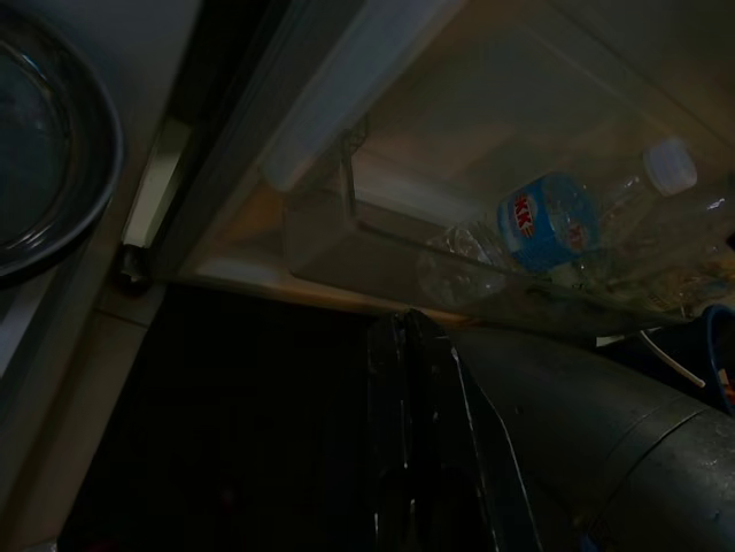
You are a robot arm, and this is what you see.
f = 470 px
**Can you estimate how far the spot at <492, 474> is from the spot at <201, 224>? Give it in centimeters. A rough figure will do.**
The segment joining the spot at <201, 224> and the spot at <492, 474> has a length of 24 cm.

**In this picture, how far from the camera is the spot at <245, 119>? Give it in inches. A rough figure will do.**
From the lens, the spot at <245, 119> is about 8 in away.

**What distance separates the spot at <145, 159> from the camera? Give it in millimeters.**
The spot at <145, 159> is at a depth of 238 mm.

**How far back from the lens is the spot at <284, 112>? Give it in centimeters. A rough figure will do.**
From the lens, the spot at <284, 112> is about 19 cm away.

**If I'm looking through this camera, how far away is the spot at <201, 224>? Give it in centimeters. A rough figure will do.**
Seen from the camera, the spot at <201, 224> lies at a depth of 27 cm.

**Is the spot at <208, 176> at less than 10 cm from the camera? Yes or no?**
No

